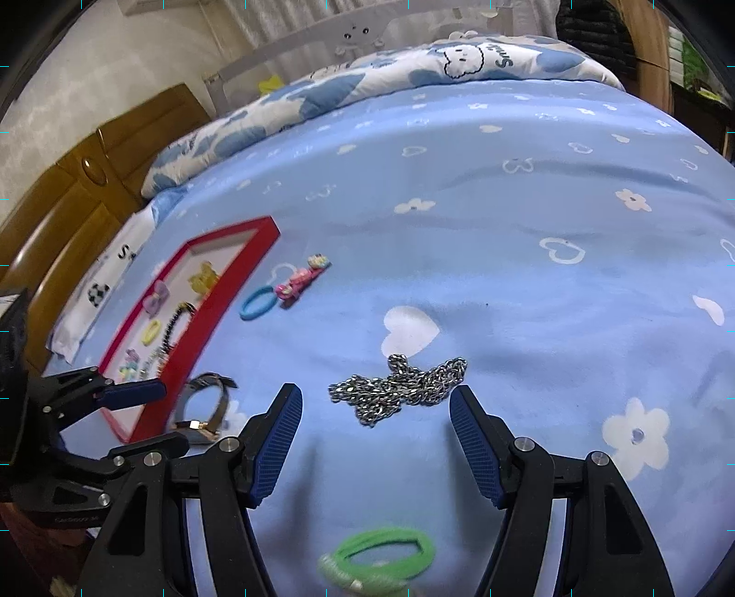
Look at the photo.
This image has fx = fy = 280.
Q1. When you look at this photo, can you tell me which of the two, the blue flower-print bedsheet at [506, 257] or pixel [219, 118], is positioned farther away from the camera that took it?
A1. pixel [219, 118]

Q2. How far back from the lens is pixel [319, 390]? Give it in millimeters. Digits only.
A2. 167

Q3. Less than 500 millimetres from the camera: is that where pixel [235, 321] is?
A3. yep

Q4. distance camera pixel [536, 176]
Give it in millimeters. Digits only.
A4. 239

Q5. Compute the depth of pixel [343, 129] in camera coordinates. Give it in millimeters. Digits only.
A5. 533

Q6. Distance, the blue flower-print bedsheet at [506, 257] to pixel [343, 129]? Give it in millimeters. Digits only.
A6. 534

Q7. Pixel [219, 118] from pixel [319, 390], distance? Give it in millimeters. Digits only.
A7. 1407

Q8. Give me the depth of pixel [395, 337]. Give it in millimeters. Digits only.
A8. 176

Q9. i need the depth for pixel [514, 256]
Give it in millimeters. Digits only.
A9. 186

